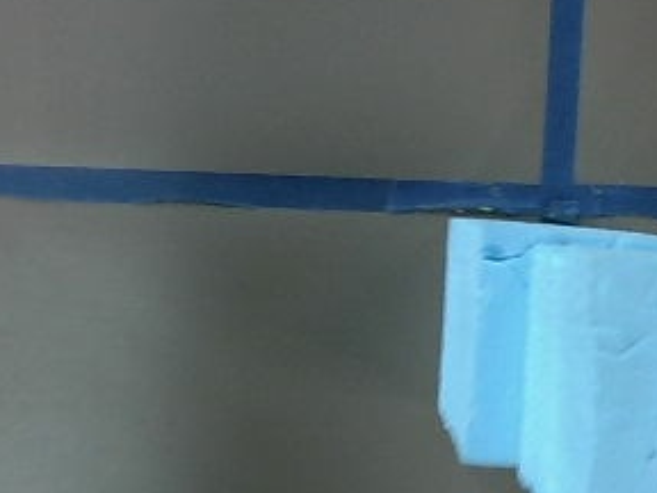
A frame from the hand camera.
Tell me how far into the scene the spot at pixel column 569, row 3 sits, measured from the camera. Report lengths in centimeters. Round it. The camera is separated from the spot at pixel column 569, row 3 by 31 cm.
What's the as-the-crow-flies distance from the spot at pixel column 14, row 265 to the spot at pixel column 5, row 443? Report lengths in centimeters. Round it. The Euclidean distance from the spot at pixel column 14, row 265 to the spot at pixel column 5, row 443 measures 5 cm.
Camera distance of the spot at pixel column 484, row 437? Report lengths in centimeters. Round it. The spot at pixel column 484, row 437 is at a depth of 26 cm.
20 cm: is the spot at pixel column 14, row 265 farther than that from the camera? Yes
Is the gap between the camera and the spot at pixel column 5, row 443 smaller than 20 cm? No
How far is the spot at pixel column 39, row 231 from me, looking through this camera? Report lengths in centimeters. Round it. From the lens, the spot at pixel column 39, row 231 is about 32 cm away.
